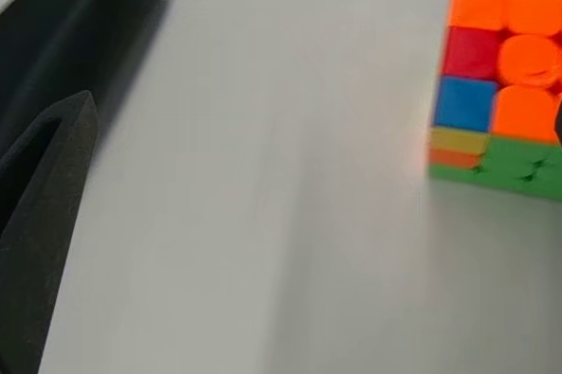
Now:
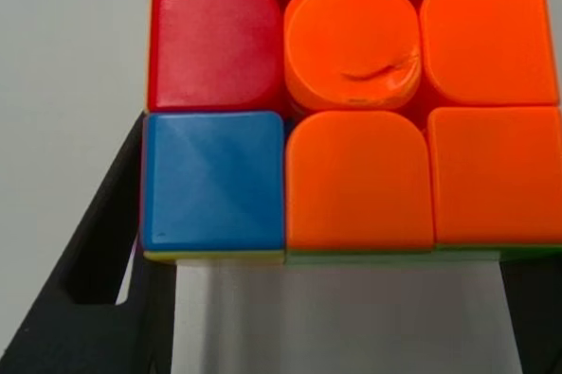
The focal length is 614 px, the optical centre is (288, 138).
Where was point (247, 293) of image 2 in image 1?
[434, 204]
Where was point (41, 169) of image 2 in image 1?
[303, 118]
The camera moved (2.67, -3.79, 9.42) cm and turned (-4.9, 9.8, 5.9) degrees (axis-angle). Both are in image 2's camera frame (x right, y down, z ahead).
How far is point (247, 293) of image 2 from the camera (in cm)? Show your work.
In image 1: (434, 204)
Lens distortion: small
With the camera's turn undone = (434, 204) rotated by (4.9, -9.8, -5.9) degrees = (329, 141)
Parallax in y = 141 - 293 = -152 px
Pixels from centre = 141 - 138 = 3 px
Depth = (focal length * move down - pixels from centre * move ahead) / parallax = (614 * (-3.79) - 3 * 9.42) / (-152) = (-2327.06 - 28.26) / (-152) = -2355.32 / (-152) = 15.5 cm
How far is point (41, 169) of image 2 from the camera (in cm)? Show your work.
In image 1: (303, 118)
Lens distortion: small
With the camera's turn undone = (303, 118) rotated by (4.9, -9.8, -5.9) degrees = (192, 69)
Parallax in x = 192 - 41 = 151 px
Pixels from centre = 192 - 288 = -96 px
Depth = (focal length * move right - pixels from centre * move ahead) / parallax = (614 * 2.67 - (-96) * 9.42) / 151 = (1639.38 - (-904.32)) / 151 = 2543.7 / 151 = 16.8 cm
